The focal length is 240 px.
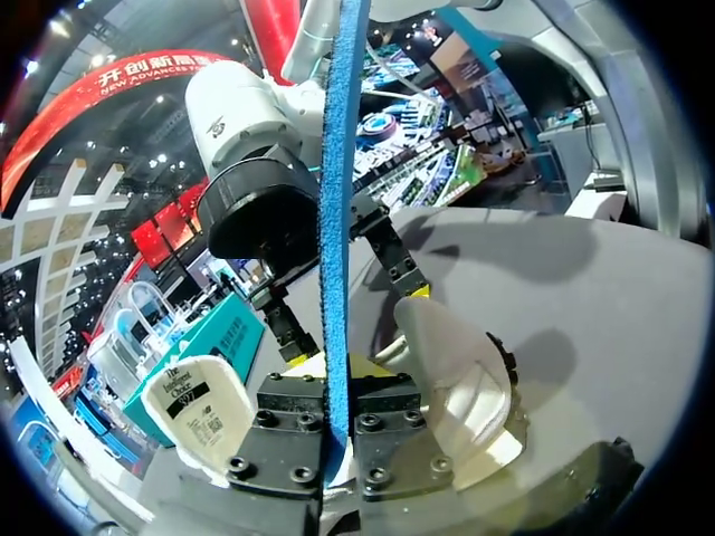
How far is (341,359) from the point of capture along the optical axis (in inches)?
2.74

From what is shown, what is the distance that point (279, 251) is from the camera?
0.546 feet

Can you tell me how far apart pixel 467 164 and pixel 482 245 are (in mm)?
2657

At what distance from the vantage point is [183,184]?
4.54 metres

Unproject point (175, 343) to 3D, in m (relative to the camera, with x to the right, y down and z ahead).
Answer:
(-0.556, 0.244, 0.580)

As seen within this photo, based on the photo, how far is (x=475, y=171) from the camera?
2414mm

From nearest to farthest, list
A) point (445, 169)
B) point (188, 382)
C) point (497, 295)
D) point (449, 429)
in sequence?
point (449, 429), point (188, 382), point (497, 295), point (445, 169)

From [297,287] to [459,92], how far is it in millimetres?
4192

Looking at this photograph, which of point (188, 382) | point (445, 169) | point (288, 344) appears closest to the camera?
point (188, 382)

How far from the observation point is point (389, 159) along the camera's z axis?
2.21 metres

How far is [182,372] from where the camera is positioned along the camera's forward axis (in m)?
0.11

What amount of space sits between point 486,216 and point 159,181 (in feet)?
21.20

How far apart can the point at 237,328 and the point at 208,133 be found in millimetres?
468

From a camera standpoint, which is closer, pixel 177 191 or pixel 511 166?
pixel 511 166

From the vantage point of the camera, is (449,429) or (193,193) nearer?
(449,429)

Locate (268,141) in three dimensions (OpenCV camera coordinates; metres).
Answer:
(-0.067, -0.104, 0.168)

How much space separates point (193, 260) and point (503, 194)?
618.1cm

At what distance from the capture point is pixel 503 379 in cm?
8.6

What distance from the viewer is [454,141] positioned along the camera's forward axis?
2333 mm

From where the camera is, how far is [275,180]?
0.11 meters

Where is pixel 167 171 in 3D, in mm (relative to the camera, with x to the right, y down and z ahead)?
(-4358, -2294, 4055)

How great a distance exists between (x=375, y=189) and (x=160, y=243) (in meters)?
5.49

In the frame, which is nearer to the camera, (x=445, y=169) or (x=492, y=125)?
(x=445, y=169)
